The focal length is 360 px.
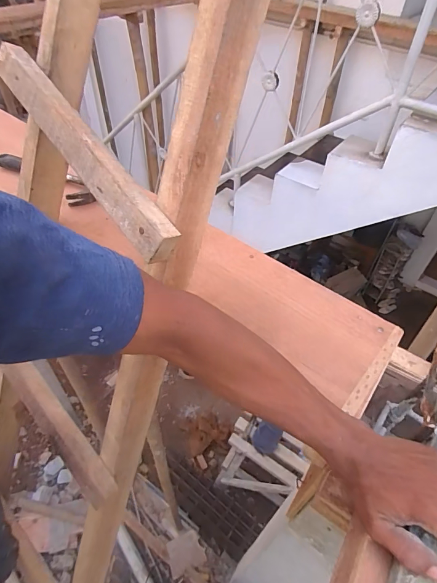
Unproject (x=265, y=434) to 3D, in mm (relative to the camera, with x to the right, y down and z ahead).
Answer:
(306, 912, 2334)

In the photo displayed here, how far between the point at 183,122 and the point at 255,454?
2299 mm

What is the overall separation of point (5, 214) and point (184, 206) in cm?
20.3

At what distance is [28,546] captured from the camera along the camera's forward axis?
79.5 cm

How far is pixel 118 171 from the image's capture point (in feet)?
1.32

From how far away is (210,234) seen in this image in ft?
1.96

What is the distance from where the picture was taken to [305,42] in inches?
81.62

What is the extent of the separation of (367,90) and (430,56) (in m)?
0.37

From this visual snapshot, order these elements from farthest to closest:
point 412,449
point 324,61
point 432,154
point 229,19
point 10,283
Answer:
point 324,61 → point 432,154 → point 412,449 → point 229,19 → point 10,283

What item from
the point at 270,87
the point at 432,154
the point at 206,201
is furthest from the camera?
the point at 270,87

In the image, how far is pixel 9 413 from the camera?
2.507ft

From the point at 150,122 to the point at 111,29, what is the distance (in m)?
0.55

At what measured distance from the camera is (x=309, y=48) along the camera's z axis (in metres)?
2.05

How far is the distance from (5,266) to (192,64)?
25.8 cm

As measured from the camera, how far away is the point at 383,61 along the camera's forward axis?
1.95 metres

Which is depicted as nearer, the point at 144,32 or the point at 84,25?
the point at 84,25

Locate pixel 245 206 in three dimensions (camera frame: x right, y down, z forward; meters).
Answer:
(0.160, -0.507, 2.078)

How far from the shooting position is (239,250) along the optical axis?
1.901 feet

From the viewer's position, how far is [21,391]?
60.6 centimetres

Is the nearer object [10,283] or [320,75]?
[10,283]

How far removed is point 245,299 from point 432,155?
127.2 centimetres

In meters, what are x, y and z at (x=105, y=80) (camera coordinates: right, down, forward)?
(-0.721, -1.351, 2.229)

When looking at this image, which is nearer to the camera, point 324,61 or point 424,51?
point 424,51
